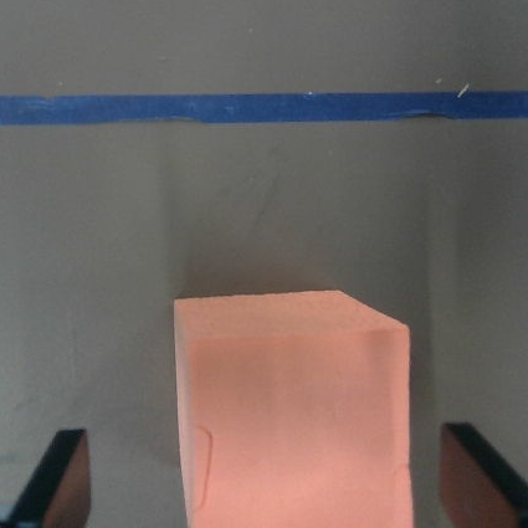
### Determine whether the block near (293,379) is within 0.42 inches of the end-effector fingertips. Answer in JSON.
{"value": false}

